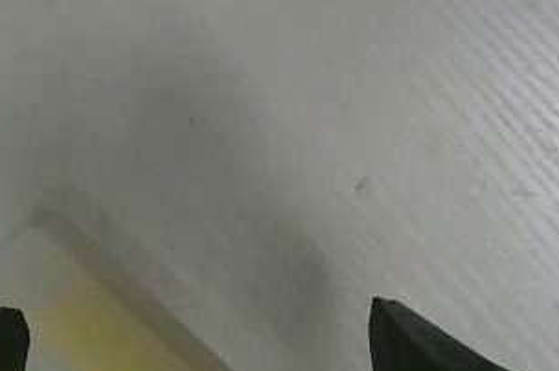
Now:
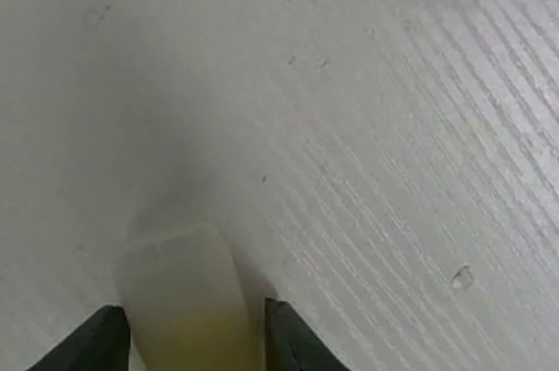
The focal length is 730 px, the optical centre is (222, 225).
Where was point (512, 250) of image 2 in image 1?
[402, 160]
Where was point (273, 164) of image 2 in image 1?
[197, 106]
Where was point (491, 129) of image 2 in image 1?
[371, 59]
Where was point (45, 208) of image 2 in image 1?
[17, 162]
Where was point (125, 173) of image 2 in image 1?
[80, 126]
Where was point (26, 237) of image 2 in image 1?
[4, 189]
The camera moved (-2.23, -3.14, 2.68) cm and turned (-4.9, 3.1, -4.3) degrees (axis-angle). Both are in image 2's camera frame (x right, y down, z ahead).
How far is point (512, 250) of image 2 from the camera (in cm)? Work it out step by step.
Match in image 1: (402, 160)
Lens distortion: small
Without the rotation = (402, 160) rotated by (4.9, -3.1, 4.3) degrees = (369, 110)
Shift in x = 369 - 512 = -143 px
Pixels from centre = 369 - 222 = 147 px
Depth = (focal length * move right - pixels from centre * move ahead) / shift = (730 * (-2.23) - 147 * 2.68) / (-143) = (-1627.9 - 393.96) / (-143) = -2021.86 / (-143) = 14.1 cm
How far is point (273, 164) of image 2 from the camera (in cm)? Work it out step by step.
Match in image 1: (197, 106)
Lens distortion: small
Without the rotation = (197, 106) rotated by (4.9, -3.1, 4.3) degrees = (168, 37)
Shift in y = 37 - 164 = -127 px
Pixels from centre = 37 - 225 = -188 px
Depth = (focal length * move down - pixels from centre * move ahead) / shift = (730 * (-3.14) - (-188) * 2.68) / (-127) = (-2292.2 - (-503.84)) / (-127) = -1788.36 / (-127) = 14.1 cm
